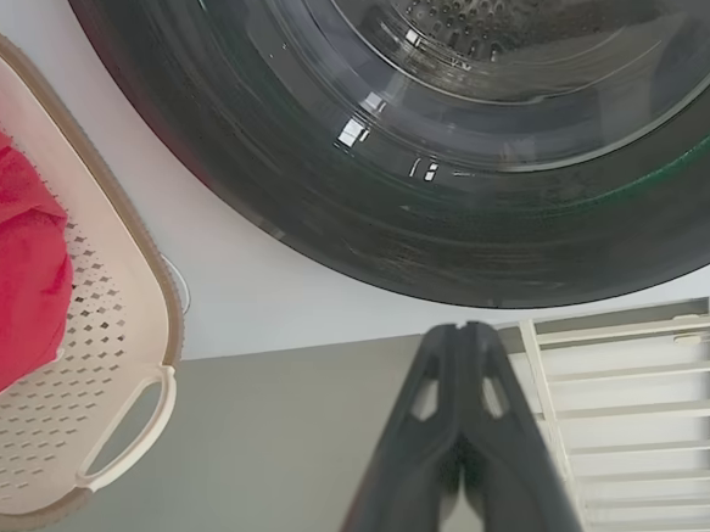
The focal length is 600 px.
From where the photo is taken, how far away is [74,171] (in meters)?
0.454

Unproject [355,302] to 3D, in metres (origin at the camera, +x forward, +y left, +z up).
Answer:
(0.471, -0.002, -0.029)

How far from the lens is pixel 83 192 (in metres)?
0.464

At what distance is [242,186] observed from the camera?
1.330 ft

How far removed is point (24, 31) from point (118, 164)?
10.3 cm

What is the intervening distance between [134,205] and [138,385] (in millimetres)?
147

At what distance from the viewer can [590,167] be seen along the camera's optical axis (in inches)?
14.83

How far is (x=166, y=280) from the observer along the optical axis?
50.1 cm

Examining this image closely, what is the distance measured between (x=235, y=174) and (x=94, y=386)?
9.26 inches

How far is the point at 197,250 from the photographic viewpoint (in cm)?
49.2

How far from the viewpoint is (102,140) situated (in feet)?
1.508

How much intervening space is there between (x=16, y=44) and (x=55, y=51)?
0.029 m

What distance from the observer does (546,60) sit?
37.0 cm

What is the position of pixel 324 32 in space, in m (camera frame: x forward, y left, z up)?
(0.390, 0.018, 0.151)

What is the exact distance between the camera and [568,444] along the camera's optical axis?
1762mm

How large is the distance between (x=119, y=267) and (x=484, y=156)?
29.5cm

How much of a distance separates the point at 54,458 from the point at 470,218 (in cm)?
35.2

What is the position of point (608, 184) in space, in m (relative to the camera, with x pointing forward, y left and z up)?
(0.373, -0.169, 0.055)
